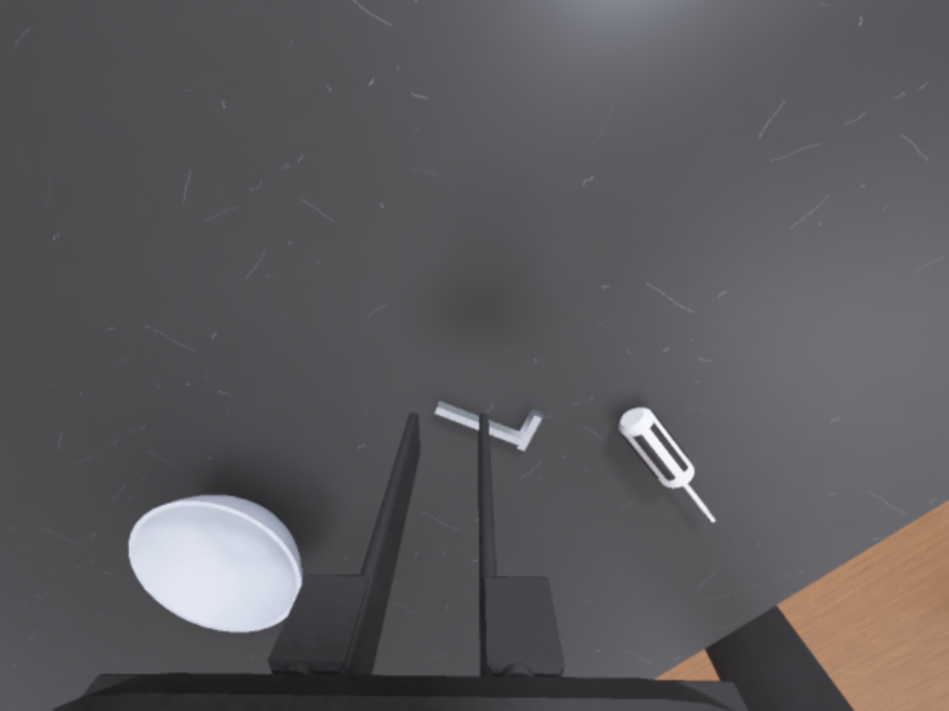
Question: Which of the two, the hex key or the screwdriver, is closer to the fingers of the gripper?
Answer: The hex key.

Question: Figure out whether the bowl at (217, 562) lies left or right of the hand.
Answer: Left.

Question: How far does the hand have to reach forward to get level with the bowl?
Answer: 6.6 centimeters.

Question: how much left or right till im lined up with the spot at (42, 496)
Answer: 29.8 centimeters to the left.

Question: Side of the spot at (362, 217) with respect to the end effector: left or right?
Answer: Left.

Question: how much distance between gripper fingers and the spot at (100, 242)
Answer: 22.2 centimeters.

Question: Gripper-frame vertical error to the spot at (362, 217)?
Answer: 7.7 centimeters up.

